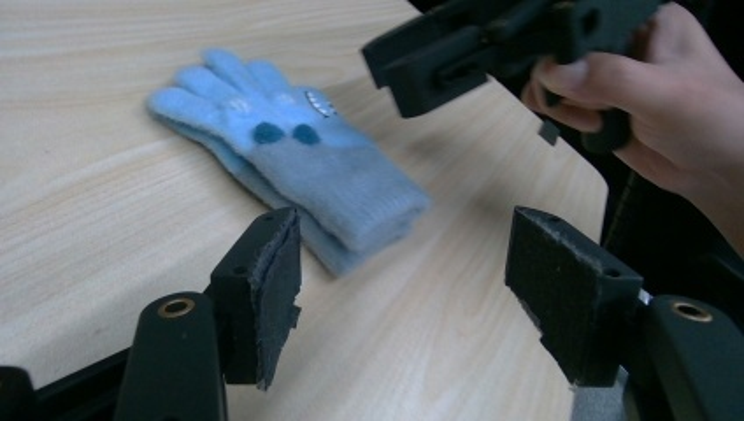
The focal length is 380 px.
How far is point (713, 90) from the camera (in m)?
0.16
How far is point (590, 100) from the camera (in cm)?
16.4
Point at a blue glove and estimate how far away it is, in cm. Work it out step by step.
Location: (267, 123)
Edge pixels: (196, 67), (392, 240)
Apparent size = sqrt((392 - 196)^2 + (240 - 67)^2) = 261 px
Real size ≈ 12.8 cm
Depth = focal length * real size / apparent size = 380 * 12.8 / 261 = 18.6 cm
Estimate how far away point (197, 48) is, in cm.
21.4
